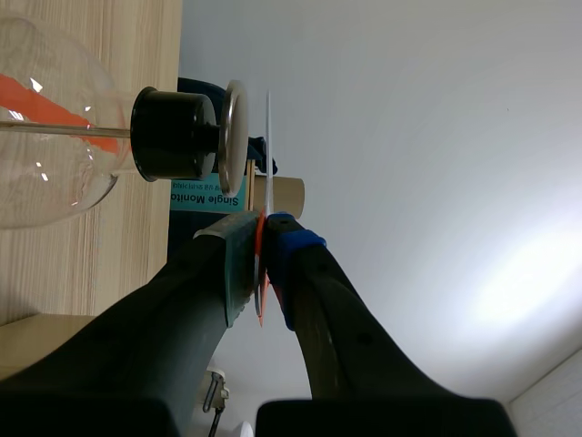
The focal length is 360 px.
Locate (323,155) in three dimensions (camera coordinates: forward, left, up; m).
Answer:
(1.106, -0.082, 0.189)

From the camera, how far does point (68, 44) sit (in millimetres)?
149

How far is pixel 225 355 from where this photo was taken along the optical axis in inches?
83.32

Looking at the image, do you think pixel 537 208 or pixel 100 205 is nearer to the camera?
pixel 100 205

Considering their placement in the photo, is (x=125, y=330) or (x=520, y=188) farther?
(x=520, y=188)

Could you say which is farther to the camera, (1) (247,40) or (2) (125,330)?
(1) (247,40)

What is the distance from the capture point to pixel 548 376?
6.787 feet

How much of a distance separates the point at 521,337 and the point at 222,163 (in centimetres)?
216.0

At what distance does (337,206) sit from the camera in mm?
1247

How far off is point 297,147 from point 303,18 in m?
0.358

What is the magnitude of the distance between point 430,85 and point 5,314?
1.002m

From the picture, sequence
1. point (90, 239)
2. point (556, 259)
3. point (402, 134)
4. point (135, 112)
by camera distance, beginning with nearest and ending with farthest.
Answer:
point (135, 112) < point (90, 239) < point (402, 134) < point (556, 259)

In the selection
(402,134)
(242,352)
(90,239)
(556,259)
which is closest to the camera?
(90,239)

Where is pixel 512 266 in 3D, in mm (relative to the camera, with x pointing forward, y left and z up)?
(1439, -881, -204)

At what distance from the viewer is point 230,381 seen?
2.377 m

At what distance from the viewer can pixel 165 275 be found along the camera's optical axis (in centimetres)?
8.4

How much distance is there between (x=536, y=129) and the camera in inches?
40.70

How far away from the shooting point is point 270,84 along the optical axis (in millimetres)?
958

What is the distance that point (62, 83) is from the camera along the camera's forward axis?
144mm

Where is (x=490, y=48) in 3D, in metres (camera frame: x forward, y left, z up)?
(0.894, -0.493, 0.426)

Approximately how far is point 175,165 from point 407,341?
1.999m

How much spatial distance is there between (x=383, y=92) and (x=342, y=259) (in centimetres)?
70.1

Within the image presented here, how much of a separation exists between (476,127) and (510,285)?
84.8 cm
